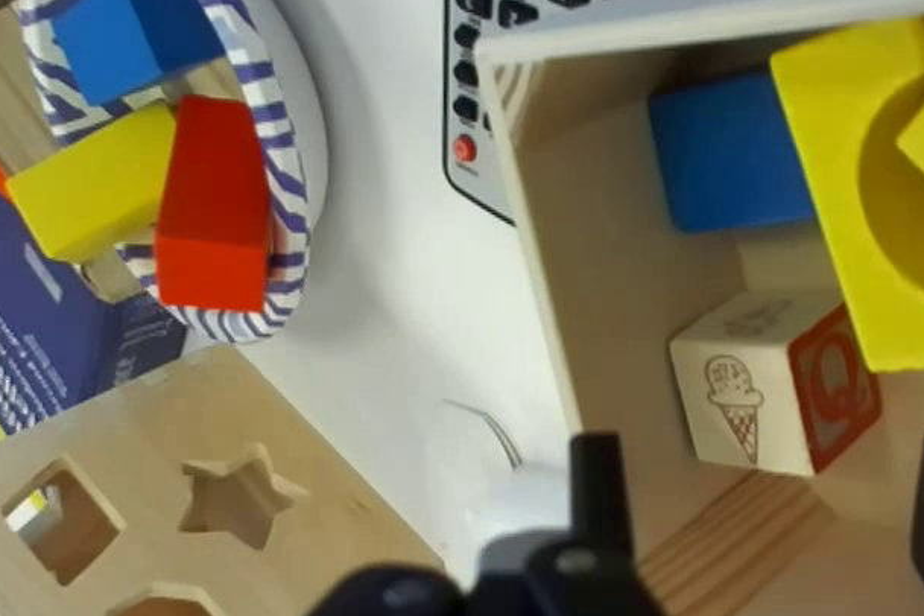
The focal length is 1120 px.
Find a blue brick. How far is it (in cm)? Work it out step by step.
Location: (731, 171)
Edge pixels: (711, 83), (745, 225)
Apparent span = √((745 − 711)² + (225 − 83)²) = 146 px
True span ≈ 2.9 cm
Distance from the camera = focal length × true span ÷ apparent span = 1120 × 2.9 ÷ 146 = 22.2 cm
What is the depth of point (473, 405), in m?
0.35
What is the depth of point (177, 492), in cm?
39.8
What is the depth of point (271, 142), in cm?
30.7
